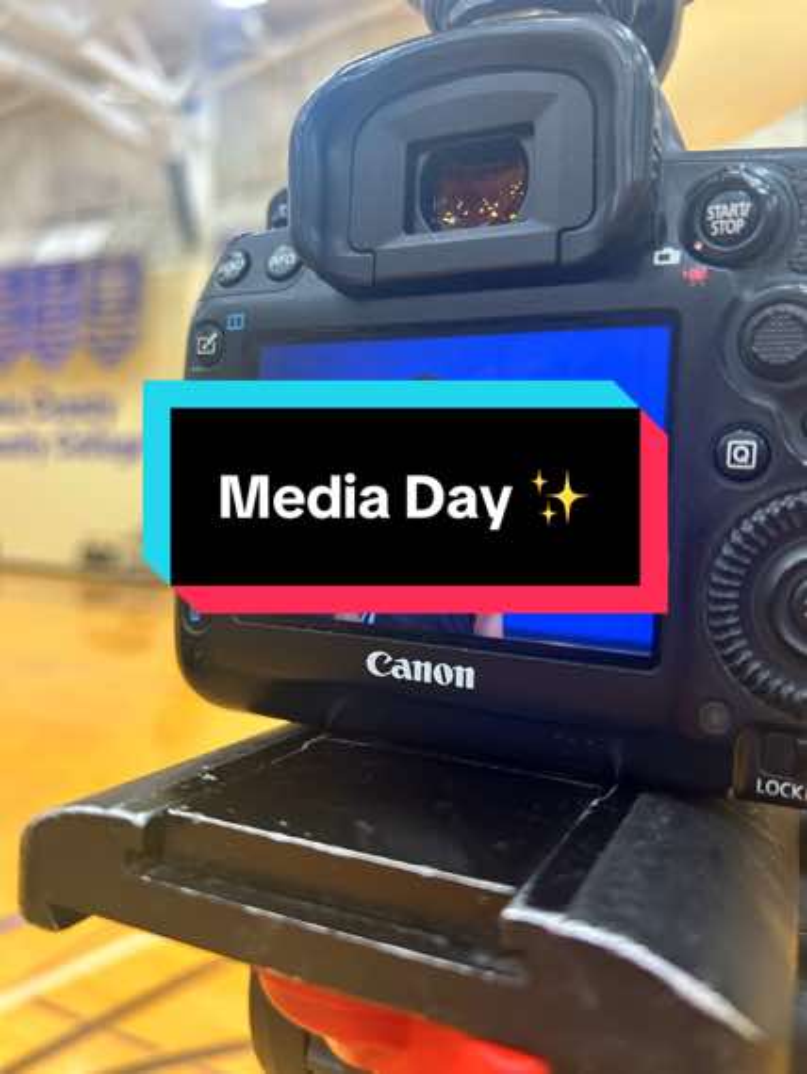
I want to know how far the orange tripod part is from the camera. [centimetres] Digits only.
19.7

Work out how far the camera lcd screen is from the camera's viewpoint. [centimetres] Digits only.
22.0

How far does the camera sit from the camera viewfinder eyecup in centimetres? Digits only.
22.6

